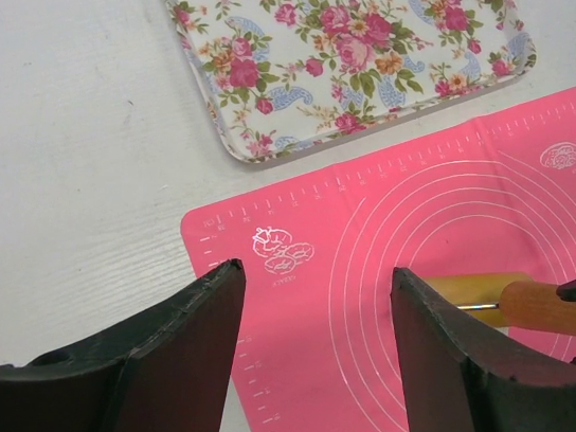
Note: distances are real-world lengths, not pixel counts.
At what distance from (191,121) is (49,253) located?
0.444 ft

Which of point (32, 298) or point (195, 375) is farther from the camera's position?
point (32, 298)

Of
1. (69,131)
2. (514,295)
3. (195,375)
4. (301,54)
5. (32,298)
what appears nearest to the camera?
(195,375)

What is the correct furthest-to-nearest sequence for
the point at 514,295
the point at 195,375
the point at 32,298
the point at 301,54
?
the point at 301,54, the point at 32,298, the point at 514,295, the point at 195,375

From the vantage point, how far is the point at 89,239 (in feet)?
1.082

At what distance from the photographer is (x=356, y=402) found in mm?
333

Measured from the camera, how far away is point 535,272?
1.224 ft

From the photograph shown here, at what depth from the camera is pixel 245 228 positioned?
1.137 ft

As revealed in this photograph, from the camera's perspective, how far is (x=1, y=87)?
34.1 cm

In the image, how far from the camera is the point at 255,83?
0.366 m

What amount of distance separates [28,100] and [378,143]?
262 millimetres

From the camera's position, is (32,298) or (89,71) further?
(89,71)

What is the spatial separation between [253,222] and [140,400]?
0.899 ft

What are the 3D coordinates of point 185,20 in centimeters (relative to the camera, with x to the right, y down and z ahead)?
(-7.9, -15.3, 36.8)

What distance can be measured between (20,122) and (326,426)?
306 millimetres

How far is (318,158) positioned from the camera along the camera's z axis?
366mm

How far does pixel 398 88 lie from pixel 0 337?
34.5cm

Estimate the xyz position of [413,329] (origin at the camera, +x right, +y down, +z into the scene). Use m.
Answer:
(0.030, 0.027, 0.105)

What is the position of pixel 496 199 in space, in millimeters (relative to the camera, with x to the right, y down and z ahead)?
(180, -14, 381)

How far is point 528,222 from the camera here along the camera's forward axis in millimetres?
381

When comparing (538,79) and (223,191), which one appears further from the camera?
(538,79)

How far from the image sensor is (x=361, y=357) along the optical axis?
1.114 ft

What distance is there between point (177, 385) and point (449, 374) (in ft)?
0.171
